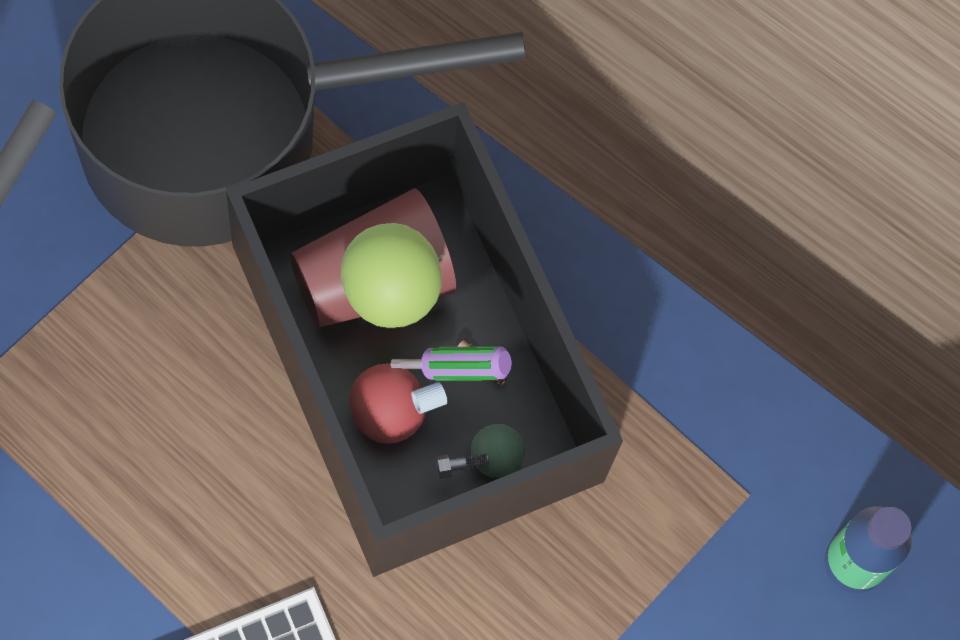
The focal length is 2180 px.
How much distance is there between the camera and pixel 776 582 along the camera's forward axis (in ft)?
5.670

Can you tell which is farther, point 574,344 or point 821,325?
point 821,325

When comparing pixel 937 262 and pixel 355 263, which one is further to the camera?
pixel 937 262

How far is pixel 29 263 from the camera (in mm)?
1775

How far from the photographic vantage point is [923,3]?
1512 mm

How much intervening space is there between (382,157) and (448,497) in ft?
0.901

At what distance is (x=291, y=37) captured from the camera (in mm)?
1763

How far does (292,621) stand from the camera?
1674mm

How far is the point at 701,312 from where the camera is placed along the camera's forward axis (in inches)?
70.85

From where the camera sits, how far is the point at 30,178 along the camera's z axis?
1.800 meters

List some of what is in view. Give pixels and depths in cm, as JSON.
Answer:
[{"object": "bolt", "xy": [458, 464], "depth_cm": 169.1}, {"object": "bottle", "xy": [868, 548], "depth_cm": 164.1}]

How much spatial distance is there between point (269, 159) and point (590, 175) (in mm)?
421

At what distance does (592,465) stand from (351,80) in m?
0.359

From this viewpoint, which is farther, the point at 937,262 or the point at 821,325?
the point at 821,325

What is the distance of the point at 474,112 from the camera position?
219.3 centimetres

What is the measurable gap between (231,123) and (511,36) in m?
0.264

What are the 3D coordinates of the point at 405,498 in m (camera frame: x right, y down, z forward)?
(-0.059, 0.141, 1.726)

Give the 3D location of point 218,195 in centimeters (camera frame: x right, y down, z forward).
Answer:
(-20.2, -9.6, 168.6)
